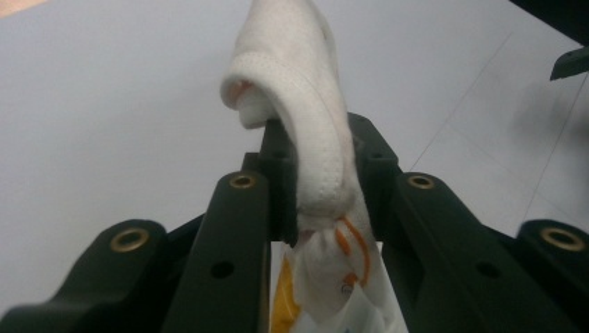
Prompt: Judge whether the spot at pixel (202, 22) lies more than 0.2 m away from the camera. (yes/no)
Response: yes

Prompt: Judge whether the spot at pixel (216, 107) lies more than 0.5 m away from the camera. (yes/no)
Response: no

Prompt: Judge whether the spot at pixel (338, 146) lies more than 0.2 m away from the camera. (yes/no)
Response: no

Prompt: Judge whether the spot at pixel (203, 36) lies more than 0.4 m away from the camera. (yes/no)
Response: no

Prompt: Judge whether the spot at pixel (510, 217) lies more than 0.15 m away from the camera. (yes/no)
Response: yes

